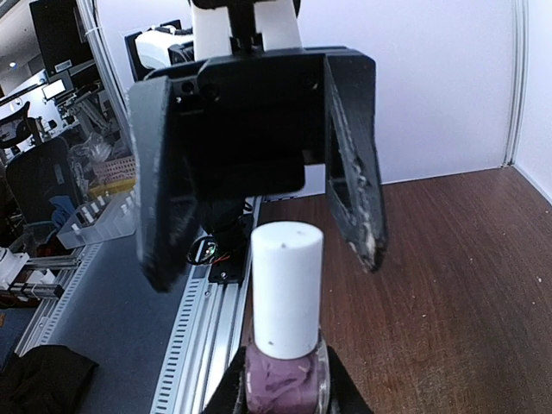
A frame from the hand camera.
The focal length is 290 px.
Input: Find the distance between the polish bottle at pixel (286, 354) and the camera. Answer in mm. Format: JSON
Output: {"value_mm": 60}
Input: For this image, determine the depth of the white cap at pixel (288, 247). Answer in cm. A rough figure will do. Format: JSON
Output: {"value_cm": 5}
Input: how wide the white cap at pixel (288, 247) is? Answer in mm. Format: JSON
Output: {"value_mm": 14}
